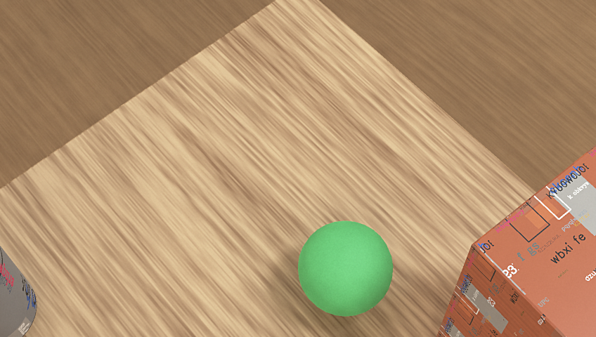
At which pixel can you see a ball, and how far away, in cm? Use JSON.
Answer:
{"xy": [345, 268], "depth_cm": 49.9}

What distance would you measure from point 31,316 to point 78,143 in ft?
0.42

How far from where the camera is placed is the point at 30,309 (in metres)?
0.53

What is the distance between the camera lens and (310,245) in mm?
515

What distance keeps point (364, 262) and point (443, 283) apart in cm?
7.6

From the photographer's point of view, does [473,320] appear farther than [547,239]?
Yes

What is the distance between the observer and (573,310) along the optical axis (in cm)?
36.5

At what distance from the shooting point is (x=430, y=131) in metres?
0.60

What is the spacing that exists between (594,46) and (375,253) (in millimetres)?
1044

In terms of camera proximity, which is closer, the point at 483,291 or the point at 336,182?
the point at 483,291

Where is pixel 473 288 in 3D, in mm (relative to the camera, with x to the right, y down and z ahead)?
(81, 56, 409)

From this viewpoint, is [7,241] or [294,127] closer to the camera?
[7,241]

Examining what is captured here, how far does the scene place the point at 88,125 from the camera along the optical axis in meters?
1.37

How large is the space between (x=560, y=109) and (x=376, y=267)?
94.8 cm

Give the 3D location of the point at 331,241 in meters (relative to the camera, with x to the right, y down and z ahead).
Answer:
(0.019, 0.042, 0.507)

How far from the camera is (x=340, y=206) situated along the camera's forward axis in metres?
0.58

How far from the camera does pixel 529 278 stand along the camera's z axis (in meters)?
0.37

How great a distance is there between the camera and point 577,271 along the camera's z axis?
14.69 inches
